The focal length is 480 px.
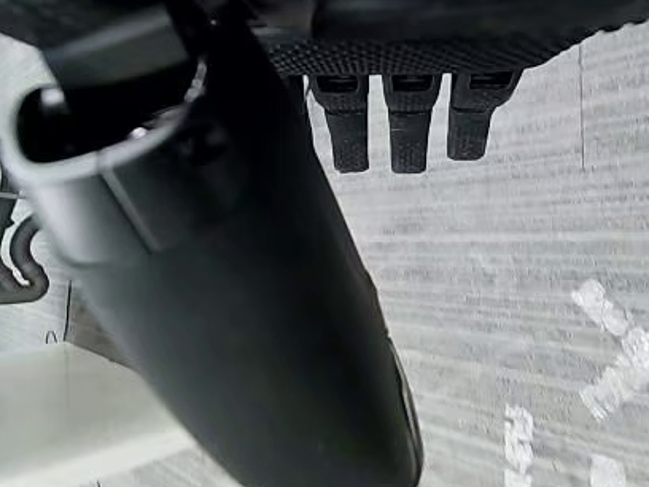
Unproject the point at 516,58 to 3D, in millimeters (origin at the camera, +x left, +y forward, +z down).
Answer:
(-34, 82, -34)

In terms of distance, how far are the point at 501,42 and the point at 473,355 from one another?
708 millimetres

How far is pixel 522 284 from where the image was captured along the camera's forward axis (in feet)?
2.15

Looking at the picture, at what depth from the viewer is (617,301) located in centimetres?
56.5

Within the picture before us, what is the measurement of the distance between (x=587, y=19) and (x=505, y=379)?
70.2cm

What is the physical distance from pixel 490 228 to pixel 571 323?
16.9 cm

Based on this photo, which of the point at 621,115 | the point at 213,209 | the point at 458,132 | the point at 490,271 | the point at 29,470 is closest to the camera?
the point at 213,209

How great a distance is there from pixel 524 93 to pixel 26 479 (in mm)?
1062

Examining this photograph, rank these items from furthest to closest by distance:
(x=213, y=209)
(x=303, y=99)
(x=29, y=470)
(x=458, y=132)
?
(x=29, y=470) → (x=458, y=132) → (x=303, y=99) → (x=213, y=209)

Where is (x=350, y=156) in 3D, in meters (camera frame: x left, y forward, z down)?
(-0.009, 0.165, -0.030)

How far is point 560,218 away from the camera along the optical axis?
60.8 cm

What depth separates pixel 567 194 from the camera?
60.0 centimetres

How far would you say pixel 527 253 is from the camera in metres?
0.65

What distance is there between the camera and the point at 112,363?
161.2cm

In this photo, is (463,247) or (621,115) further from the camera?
(463,247)

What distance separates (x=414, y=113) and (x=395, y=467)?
0.330ft

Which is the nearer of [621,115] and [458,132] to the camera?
[458,132]

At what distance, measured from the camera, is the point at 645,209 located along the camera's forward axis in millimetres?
535

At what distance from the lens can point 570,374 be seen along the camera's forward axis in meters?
0.61

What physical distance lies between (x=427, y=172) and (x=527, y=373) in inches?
13.15

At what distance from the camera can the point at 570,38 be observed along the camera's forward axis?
0.228 ft

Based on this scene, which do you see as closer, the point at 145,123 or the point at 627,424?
the point at 145,123

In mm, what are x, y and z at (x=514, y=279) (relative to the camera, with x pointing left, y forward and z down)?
(-269, 662, 51)
